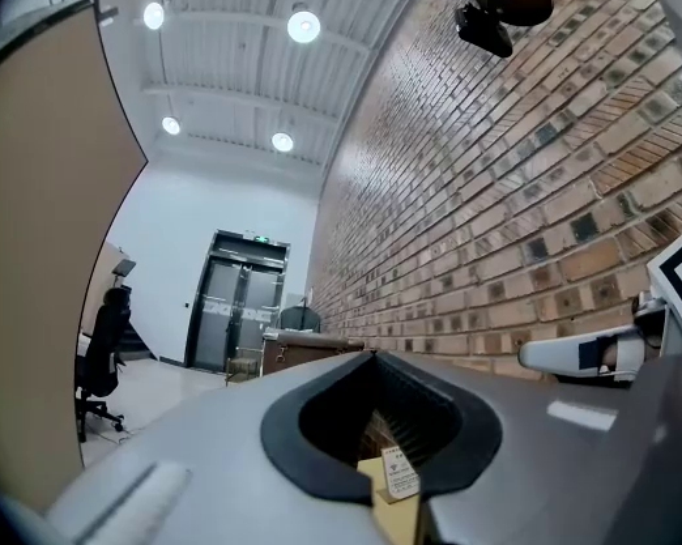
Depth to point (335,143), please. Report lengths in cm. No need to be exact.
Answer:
427 centimeters.
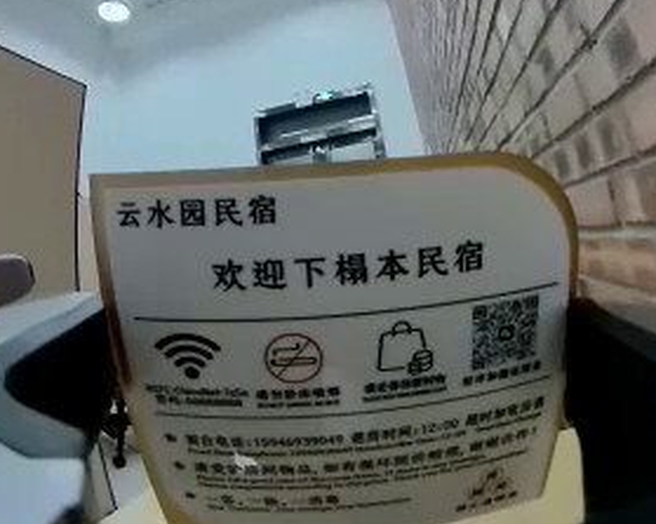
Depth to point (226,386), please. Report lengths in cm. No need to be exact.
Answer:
9 centimeters.
